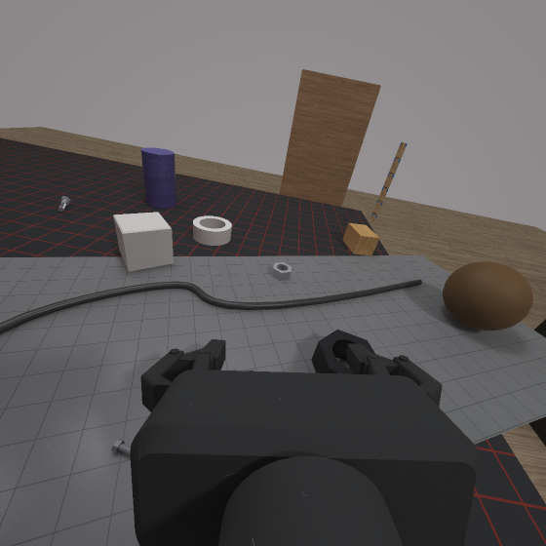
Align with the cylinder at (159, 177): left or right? left
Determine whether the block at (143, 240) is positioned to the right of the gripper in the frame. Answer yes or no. no
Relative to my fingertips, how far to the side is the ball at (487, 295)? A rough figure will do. 18 cm to the right
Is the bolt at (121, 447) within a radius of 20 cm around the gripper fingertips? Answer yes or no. yes
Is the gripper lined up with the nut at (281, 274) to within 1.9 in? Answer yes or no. yes
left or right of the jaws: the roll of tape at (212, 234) left
